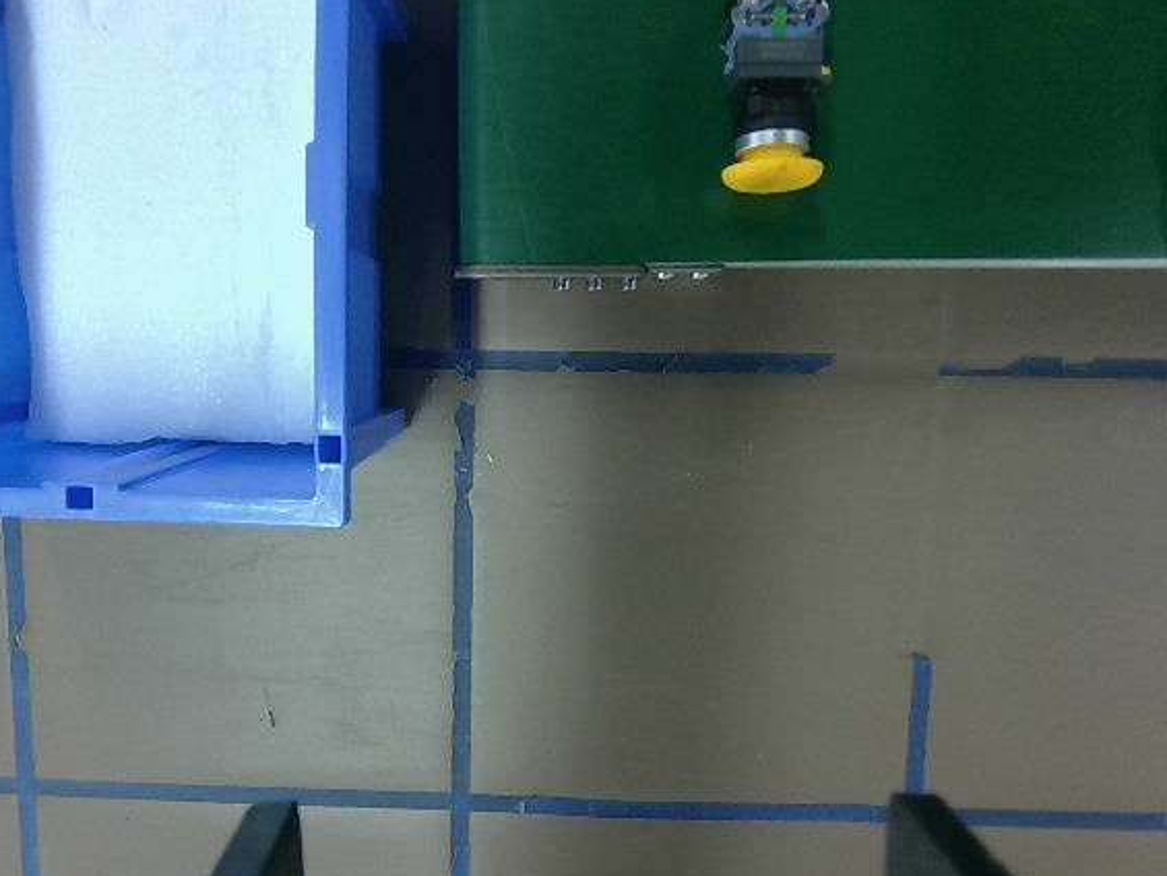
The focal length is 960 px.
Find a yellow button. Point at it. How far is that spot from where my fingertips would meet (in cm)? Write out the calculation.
Where the fingertips would meet: at (586, 820), depth ≈ 16.0 cm
Yellow button: at (775, 168), depth ≈ 37.6 cm
Forward = object depth - fingertip depth = 37.6 - 16.0 = 21.6 cm
Right of the fingertips ≈ 9.1 cm
Down from the fingertips ≈ -17.8 cm
Distance = √(forward² + right² + down²) = √(21.6² + 9.1² + (-17.8)²) = 29.4 cm
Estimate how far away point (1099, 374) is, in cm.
47.5
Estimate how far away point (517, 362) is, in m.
0.485
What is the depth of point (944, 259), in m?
0.401
